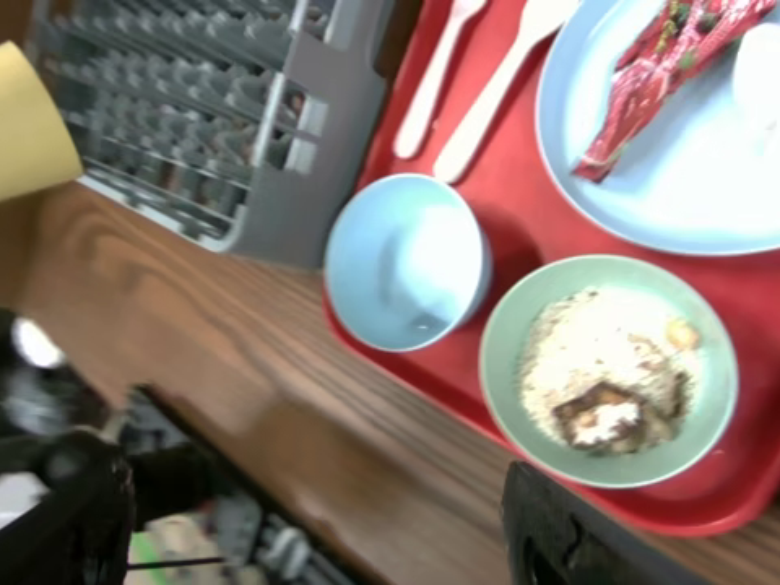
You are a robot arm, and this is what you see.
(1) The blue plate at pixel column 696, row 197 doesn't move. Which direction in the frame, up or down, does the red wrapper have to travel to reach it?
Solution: down
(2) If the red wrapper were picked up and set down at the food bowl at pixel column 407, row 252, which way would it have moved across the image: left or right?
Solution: left
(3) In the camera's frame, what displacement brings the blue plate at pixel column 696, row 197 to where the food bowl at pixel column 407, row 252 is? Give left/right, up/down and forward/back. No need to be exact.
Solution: 139 mm left, then 22 mm down, then 112 mm forward
